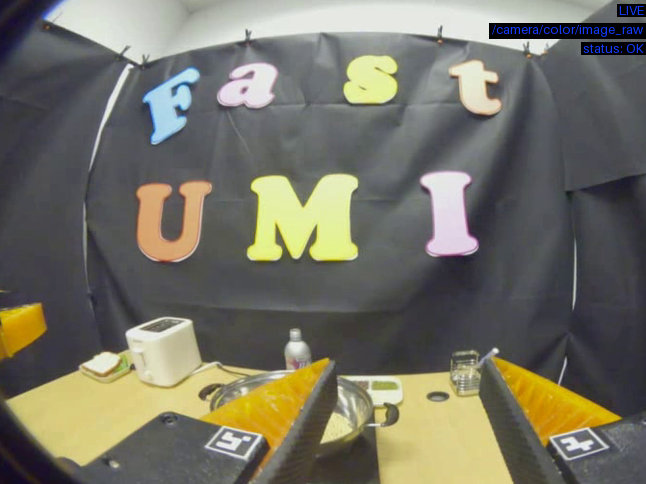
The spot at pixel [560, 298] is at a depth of 33 inches.
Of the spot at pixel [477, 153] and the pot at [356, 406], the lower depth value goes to the pot at [356, 406].
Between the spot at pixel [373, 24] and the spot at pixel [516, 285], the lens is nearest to the spot at pixel [516, 285].
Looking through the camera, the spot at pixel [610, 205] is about 26 inches away.
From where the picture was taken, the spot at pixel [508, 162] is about 38 inches away.
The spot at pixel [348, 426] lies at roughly 18 inches from the camera.
